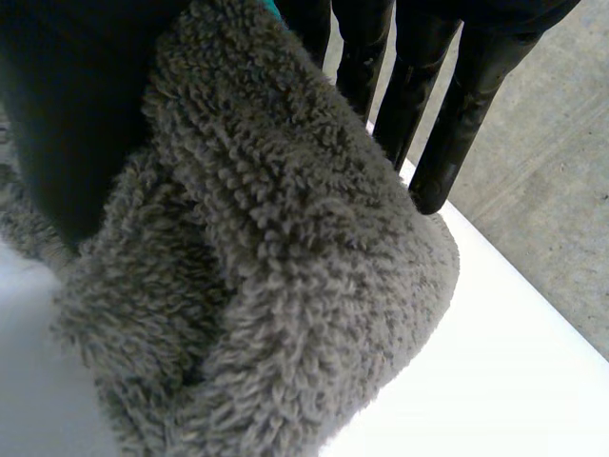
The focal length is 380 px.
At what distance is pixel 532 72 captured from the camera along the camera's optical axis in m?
0.570

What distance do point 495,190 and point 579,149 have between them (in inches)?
4.81

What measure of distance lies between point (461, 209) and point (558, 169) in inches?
5.81

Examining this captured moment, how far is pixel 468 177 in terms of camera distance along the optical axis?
0.624 metres

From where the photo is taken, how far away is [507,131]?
1.933ft

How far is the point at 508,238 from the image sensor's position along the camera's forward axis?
584 millimetres

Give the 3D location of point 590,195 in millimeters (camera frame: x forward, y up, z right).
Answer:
(522, 42, 407)

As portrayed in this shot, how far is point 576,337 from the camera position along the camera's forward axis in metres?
0.482

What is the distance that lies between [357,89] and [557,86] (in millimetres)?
577

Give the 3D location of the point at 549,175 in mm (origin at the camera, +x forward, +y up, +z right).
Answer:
(553, 74, 370)

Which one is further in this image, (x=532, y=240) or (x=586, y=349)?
(x=532, y=240)

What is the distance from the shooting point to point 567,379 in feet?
1.039

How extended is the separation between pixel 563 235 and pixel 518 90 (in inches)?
9.17

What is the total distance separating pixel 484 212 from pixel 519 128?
14.0 cm

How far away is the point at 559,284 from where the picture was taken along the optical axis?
541mm

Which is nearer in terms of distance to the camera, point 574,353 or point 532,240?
point 574,353

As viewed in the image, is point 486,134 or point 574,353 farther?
point 486,134

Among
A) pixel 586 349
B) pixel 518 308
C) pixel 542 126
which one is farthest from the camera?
pixel 542 126

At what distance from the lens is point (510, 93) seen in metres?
0.588

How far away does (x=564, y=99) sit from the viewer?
545 mm

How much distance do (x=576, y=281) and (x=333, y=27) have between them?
2.149 ft

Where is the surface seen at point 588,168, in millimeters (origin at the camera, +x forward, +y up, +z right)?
(525, 81, 406)

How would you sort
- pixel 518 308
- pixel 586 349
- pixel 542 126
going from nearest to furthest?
1. pixel 518 308
2. pixel 586 349
3. pixel 542 126
